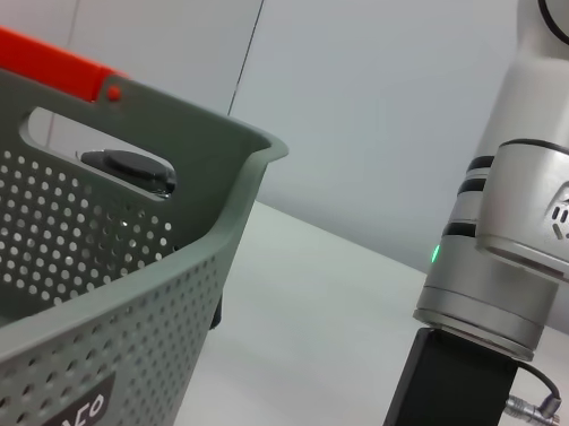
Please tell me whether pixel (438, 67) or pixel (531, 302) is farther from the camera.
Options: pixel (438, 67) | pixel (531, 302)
pixel (438, 67)
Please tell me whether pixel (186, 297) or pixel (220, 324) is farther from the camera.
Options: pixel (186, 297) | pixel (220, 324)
pixel (220, 324)
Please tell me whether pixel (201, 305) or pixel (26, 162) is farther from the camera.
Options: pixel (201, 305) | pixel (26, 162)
pixel (26, 162)
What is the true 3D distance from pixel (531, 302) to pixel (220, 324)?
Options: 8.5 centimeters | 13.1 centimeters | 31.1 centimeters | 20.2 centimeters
31.1 centimeters
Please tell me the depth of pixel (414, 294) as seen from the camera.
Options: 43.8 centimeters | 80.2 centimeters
80.2 centimeters
